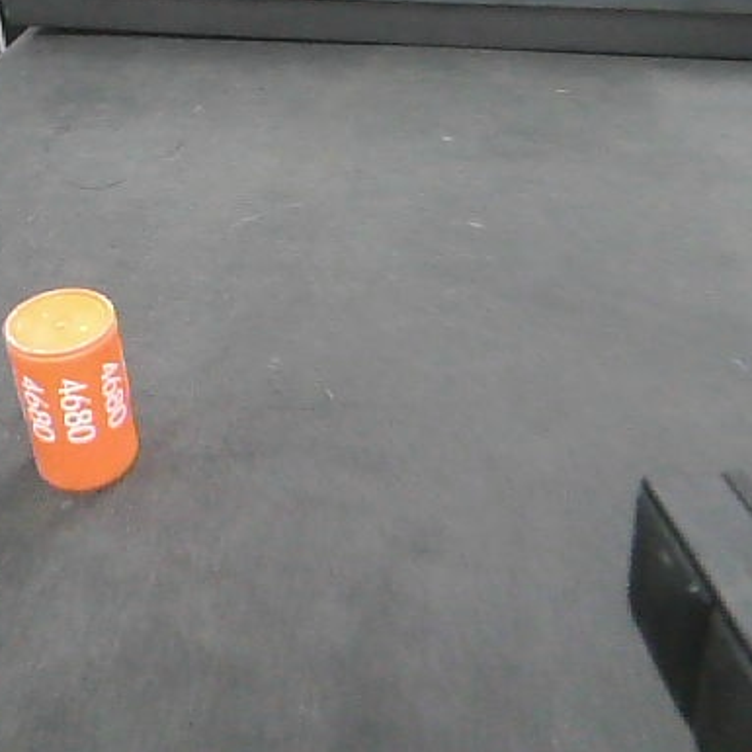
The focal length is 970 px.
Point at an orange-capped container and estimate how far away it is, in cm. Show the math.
Pixel: (65, 342)
Edges: (52, 290), (96, 486)
Span in pixels = sqrt((96 - 52)**2 + (486 - 290)**2) = 201 px
Actual span ~ 9.0 cm
Depth = focal length * actual span / span in pixels = 970 * 9.0 / 201 = 43.4 cm
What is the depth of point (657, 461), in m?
0.451
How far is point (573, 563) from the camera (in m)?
0.404
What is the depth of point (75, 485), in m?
0.433
